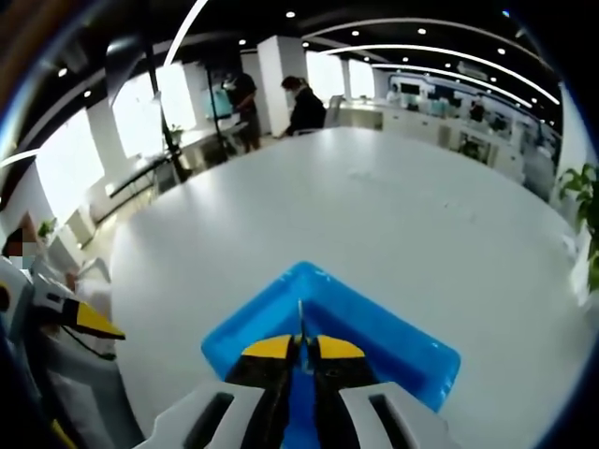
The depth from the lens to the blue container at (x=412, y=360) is 0.132 metres.
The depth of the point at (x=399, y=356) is 0.142 metres.
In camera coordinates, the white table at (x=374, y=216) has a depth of 0.317 metres.
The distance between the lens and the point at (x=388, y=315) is 0.134 metres.
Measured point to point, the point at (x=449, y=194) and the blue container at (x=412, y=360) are 0.394 metres apart.
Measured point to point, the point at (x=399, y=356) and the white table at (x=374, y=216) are 0.230 metres apart.
